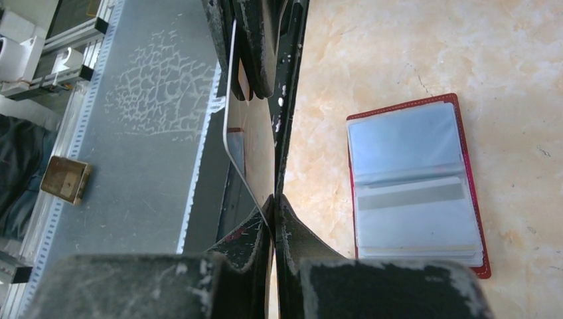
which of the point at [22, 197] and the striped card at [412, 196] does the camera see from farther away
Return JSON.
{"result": "point at [22, 197]"}
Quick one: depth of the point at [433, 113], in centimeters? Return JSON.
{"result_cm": 25.6}
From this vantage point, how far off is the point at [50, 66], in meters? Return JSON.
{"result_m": 0.740}
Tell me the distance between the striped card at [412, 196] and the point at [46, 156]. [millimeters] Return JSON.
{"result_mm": 988}
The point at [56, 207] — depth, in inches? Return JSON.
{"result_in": 22.5}
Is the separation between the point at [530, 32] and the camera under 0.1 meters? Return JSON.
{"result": false}
